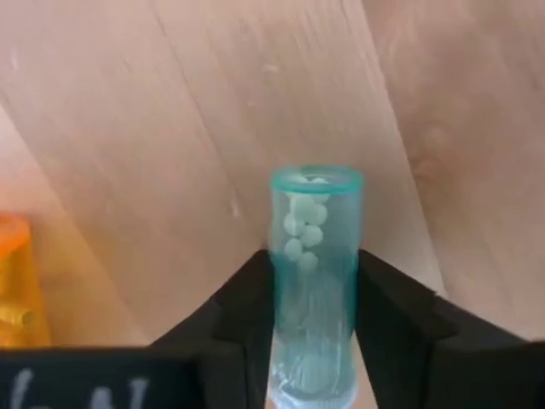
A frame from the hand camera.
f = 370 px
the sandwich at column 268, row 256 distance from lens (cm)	sandwich not visible
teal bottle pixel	column 315, row 222
